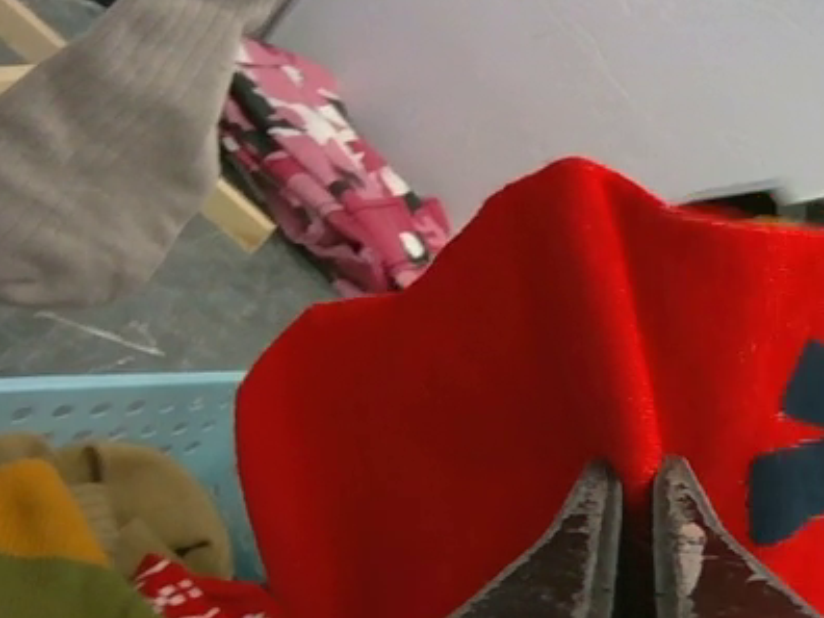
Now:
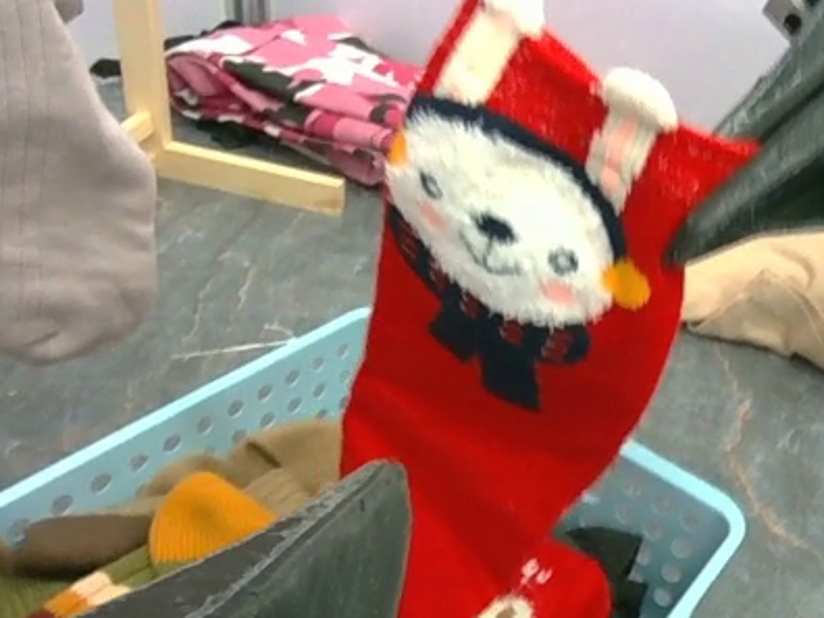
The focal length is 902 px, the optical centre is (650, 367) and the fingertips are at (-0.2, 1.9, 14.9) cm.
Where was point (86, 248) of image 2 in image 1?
[114, 221]
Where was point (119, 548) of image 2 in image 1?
out of view
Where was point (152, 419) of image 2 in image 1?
[16, 383]
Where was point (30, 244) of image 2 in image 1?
[71, 196]
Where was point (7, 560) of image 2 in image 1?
out of view
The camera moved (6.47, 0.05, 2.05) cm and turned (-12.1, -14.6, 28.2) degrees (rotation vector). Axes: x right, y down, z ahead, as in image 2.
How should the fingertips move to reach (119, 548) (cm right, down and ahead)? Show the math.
In image 1: out of view, so can't triangulate
Depth ≈ 31.7 cm
Right of the camera ≈ -18.9 cm
Down from the camera ≈ 6.4 cm
Offset = (right, down, depth) - fingertips = (-18.9, 6.4, 31.7) - (-0.2, 1.9, 14.9) = (-18.7, 4.5, 16.8) cm
Between the fingers? no
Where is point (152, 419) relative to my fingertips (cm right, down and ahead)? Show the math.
In image 1: (16, 383)
Lens distortion: small
Without the rotation = (16, 383) rotated by (12.1, 14.6, -28.2) degrees = (337, 416)
Parallax in x = 337 - 152 = 185 px
Pixels from centre = 337 - 650 = -313 px
Depth = (focal length × move right - pixels from centre × move ahead) / parallax = (902 × 6.47 - (-313) × 2.05) / 185 = (5835.94 - (-641.65)) / 185 = 6477.59 / 185 = 35.0 cm
Right of the camera ≈ -19.5 cm
Down from the camera ≈ 2.0 cm
Offset = (right, down, depth) - fingertips = (-19.5, 2.0, 35.0) - (-0.2, 1.9, 14.9) = (-19.3, 0.1, 20.1) cm
Between the fingers? no
